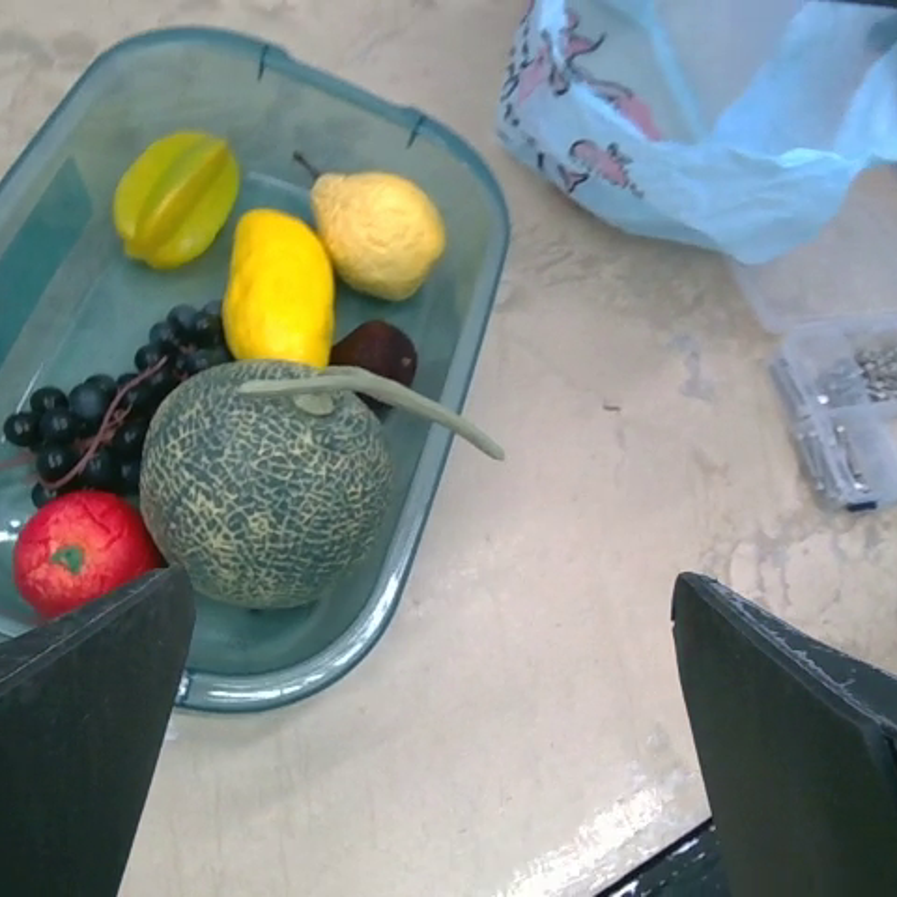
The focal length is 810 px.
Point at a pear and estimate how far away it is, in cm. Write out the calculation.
Position in the image: (378, 232)
Edges: (352, 286), (375, 173)
Size in pixels = √((375 - 352)² + (286 - 173)²) = 115 px
Actual size ≈ 6.9 cm
Distance = focal length · actual size / size in pixels = 810 · 6.9 / 115 = 48.6 cm
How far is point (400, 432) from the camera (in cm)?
46.3
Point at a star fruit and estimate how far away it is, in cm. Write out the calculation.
Position in the image: (176, 195)
Edges: (141, 264), (206, 134)
Size in pixels = √((206 - 141)² + (264 - 134)²) = 145 px
Actual size ≈ 8.9 cm
Distance = focal length · actual size / size in pixels = 810 · 8.9 / 145 = 49.7 cm
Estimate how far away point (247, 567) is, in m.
0.349
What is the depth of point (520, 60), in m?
0.528
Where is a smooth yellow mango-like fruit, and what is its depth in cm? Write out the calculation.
Position in the image: (279, 286)
Edges: (229, 282), (335, 292)
Size in pixels = √((335 - 229)² + (292 - 282)²) = 106 px
Actual size ≈ 5.9 cm
Distance = focal length · actual size / size in pixels = 810 · 5.9 / 106 = 45.1 cm
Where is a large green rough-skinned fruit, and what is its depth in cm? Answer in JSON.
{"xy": [266, 483], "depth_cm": 33.9}
